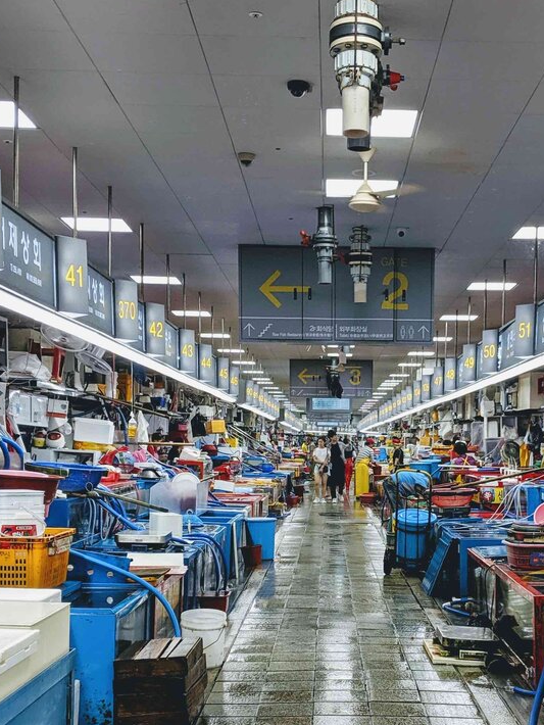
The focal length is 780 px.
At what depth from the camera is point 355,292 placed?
358 inches

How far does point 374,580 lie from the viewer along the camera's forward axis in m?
9.27

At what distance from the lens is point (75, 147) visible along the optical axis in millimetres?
6966

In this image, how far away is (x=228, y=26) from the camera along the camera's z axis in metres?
4.92

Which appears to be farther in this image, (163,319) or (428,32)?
(163,319)

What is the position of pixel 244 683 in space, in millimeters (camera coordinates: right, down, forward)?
(-194, 2214, 5188)

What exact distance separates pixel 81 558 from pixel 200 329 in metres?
11.3

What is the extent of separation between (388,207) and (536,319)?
2213 millimetres

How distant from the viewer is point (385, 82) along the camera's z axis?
455 cm

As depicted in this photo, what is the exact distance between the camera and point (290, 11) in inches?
186

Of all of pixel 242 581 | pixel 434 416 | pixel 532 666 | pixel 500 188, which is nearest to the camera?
pixel 532 666

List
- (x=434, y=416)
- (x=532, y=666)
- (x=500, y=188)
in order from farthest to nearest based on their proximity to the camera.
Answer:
(x=434, y=416), (x=500, y=188), (x=532, y=666)

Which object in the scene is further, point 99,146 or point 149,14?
point 99,146

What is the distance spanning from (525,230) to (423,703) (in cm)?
608

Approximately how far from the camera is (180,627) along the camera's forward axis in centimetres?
540

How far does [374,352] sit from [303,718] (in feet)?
54.0

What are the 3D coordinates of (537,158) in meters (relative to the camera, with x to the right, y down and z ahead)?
(2.30, -1.73, 6.84)

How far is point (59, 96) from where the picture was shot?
6.01 metres

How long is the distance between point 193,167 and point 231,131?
37.8 inches

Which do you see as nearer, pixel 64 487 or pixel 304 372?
pixel 64 487

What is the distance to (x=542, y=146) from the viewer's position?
21.5 feet

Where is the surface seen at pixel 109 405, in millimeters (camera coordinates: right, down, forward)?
(-2417, 686, 11949)

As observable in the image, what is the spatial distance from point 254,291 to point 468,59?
4720 mm
